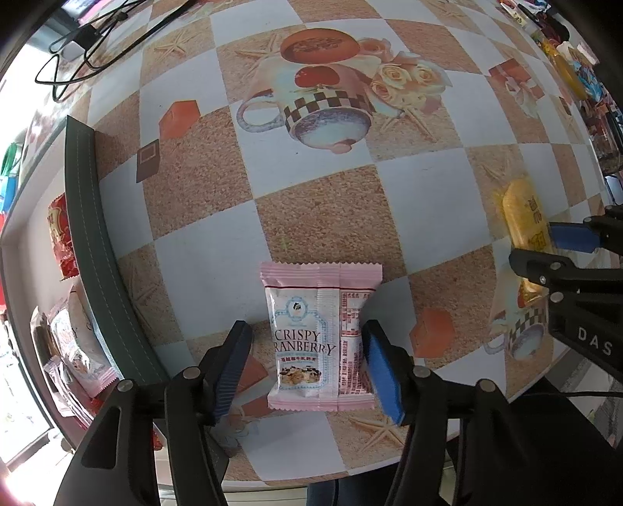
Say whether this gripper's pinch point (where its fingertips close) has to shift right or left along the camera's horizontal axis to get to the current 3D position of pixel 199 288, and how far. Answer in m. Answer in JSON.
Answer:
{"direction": "left", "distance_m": 0.054}

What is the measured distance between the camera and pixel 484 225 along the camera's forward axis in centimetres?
10.4

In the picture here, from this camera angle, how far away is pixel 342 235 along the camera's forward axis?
4.28 inches

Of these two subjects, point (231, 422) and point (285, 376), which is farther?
point (231, 422)

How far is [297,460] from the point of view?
0.121 m

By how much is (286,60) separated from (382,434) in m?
0.230

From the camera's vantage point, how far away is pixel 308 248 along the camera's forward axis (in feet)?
0.359

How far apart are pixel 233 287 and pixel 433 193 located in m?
0.110

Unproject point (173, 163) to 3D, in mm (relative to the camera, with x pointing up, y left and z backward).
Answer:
(55, 72, -107)

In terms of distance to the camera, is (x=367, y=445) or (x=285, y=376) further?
(x=367, y=445)

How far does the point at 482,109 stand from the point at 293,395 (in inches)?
7.56

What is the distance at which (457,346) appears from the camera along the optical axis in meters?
0.113

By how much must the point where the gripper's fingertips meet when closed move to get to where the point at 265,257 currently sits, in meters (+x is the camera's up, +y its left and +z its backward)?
(0.038, 0.019, 0.020)

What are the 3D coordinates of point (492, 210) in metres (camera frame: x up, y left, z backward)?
(0.031, -0.105, -0.103)

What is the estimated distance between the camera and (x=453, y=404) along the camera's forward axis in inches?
1.83

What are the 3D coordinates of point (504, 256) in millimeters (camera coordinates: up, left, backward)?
(5, -117, -106)

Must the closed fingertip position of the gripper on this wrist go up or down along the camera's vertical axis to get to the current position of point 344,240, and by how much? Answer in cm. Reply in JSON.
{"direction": "up", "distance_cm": 4.6}

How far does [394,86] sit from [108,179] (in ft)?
0.591

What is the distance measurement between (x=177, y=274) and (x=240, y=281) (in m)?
0.036

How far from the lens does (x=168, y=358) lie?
0.118 meters

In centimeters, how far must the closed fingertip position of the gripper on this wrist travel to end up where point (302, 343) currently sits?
3.5

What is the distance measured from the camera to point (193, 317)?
115mm

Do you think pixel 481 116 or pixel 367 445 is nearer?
pixel 481 116

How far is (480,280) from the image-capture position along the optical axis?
0.108 m

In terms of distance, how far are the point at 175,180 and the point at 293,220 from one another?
68 millimetres
